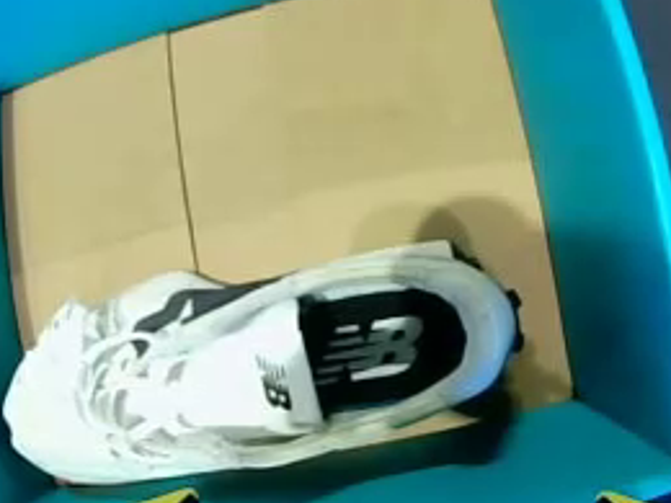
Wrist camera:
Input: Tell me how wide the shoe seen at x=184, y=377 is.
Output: ~8.0 cm
